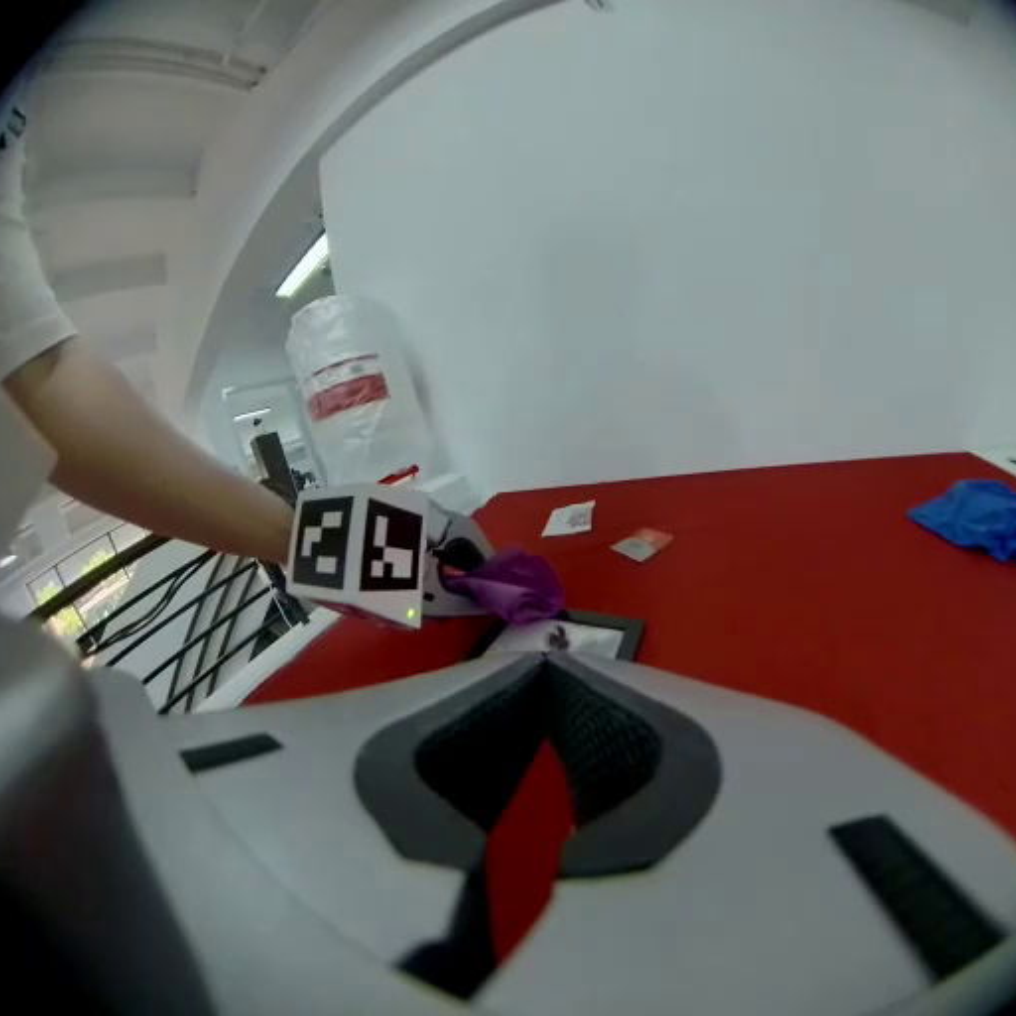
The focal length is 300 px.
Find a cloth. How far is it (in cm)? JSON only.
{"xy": [518, 588], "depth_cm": 26.6}
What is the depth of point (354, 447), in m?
0.573
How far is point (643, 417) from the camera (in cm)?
60.3
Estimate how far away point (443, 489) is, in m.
0.706
